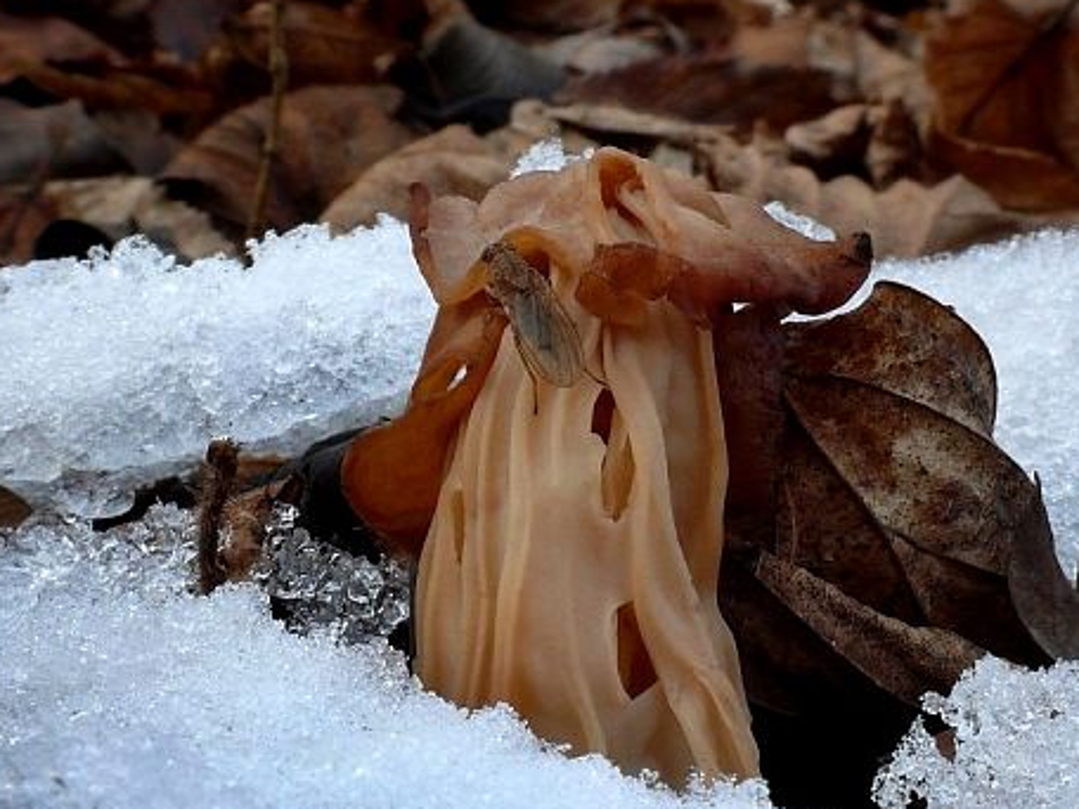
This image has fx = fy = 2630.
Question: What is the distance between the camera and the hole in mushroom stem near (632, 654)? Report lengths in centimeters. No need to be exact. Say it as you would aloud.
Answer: sixteen centimetres

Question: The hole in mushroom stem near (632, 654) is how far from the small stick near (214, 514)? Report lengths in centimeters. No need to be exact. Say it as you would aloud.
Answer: three centimetres

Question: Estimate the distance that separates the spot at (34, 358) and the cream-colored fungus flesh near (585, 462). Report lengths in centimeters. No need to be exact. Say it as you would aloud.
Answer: five centimetres

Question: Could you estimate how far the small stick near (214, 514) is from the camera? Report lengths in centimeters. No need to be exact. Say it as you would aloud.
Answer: sixteen centimetres

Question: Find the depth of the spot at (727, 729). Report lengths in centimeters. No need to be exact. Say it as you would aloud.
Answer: sixteen centimetres

